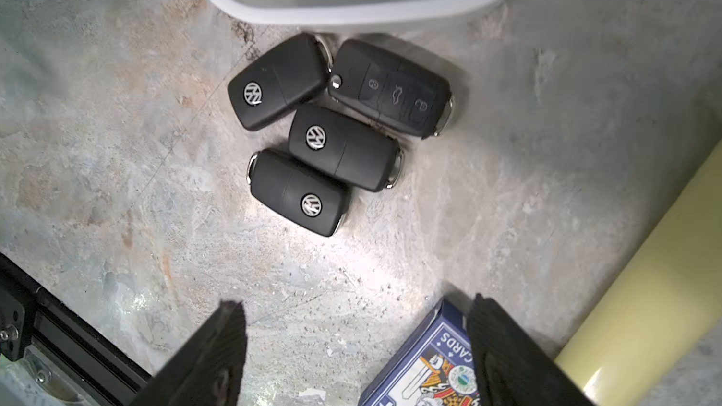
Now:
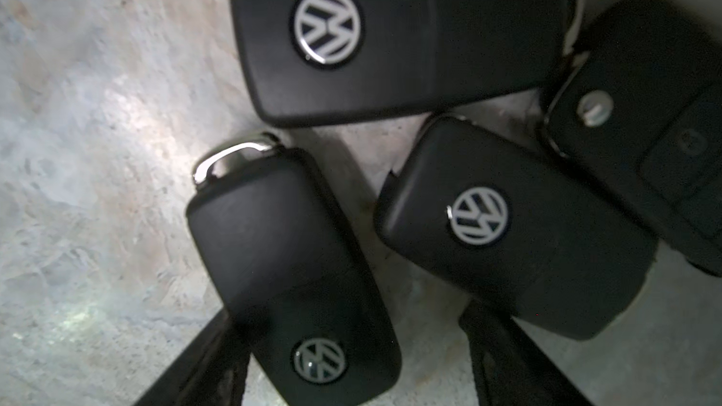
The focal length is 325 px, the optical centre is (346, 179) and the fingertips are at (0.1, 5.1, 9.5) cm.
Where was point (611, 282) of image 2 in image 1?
[373, 148]
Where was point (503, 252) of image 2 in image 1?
[329, 147]
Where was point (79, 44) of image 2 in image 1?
[201, 132]
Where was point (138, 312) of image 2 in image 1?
[236, 229]
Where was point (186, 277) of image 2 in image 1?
[248, 208]
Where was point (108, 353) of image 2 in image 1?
[231, 252]
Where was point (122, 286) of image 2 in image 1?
[229, 219]
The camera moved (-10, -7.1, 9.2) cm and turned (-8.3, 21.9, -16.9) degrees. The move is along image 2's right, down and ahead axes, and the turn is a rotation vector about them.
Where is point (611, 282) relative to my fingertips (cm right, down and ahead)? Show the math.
Same point in image 1: (373, 148)
Lens distortion: small
With the camera's turn undone = (373, 148) rotated by (8.3, -21.9, 16.9) degrees = (262, 88)
Disparity in x = 262 - 611 = -349 px
Pixels from centre = 262 - 346 = -84 px
Depth = (focal length * move right - pixels from centre * move ahead) / disparity = (325 * (-10) - (-84) * 9.2) / (-349) = (-3250 - (-772.8)) / (-349) = -2477.2 / (-349) = 7.1 cm
Right of the camera ~ 5.8 cm
Down from the camera ~ 2.1 cm
Offset = (right, down, depth) - fingertips = (5.8, 2.1, 7.1) - (0.1, 5.1, 9.5) = (5.7, -3.0, -2.4) cm
Would closing now pinch that exact spot? no
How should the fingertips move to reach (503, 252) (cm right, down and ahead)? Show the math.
Same point in image 1: (329, 147)
Lens distortion: small
With the camera's turn undone = (329, 147) rotated by (8.3, -21.9, 16.9) degrees = (214, 69)
Disparity in x = 214 - 503 = -289 px
Pixels from centre = 214 - 346 = -132 px
Depth = (focal length * move right - pixels from centre * move ahead) / disparity = (325 * (-10) - (-132) * 9.2) / (-289) = (-3250 - (-1214.4)) / (-289) = -2035.6 / (-289) = 7.0 cm
Right of the camera = (x - centre x) * depth / focal length = (503 - 346) * 7.0 / 325 = 3.4 cm
Down from the camera = (y - centre y) * depth / focal length = (252 - 179) * 7.0 / 325 = 1.6 cm
Offset = (right, down, depth) - fingertips = (3.4, 1.6, 7.0) - (0.1, 5.1, 9.5) = (3.3, -3.5, -2.5) cm
Would closing now pinch that exact spot? no
